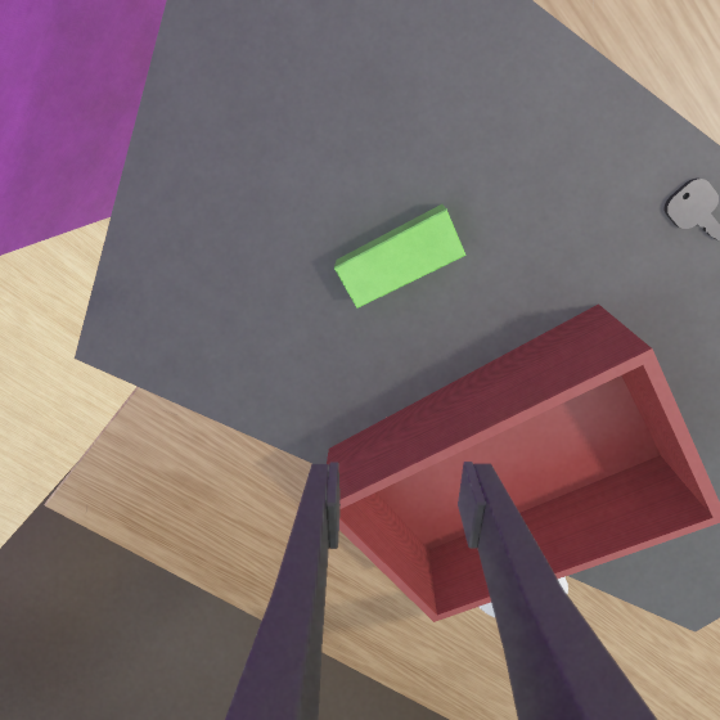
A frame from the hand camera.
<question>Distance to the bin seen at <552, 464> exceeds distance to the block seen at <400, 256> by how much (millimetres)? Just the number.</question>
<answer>96</answer>
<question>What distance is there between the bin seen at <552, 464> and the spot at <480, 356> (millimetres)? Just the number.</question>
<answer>123</answer>
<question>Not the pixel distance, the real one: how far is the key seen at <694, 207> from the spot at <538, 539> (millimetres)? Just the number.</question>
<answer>266</answer>
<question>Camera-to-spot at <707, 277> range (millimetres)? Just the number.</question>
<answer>283</answer>
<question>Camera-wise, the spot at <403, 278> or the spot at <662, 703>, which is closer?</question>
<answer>spot at <403, 278></answer>
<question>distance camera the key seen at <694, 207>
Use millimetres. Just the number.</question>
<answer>260</answer>
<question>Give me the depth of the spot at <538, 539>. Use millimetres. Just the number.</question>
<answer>360</answer>
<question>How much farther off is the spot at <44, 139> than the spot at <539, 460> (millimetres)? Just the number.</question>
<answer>135</answer>
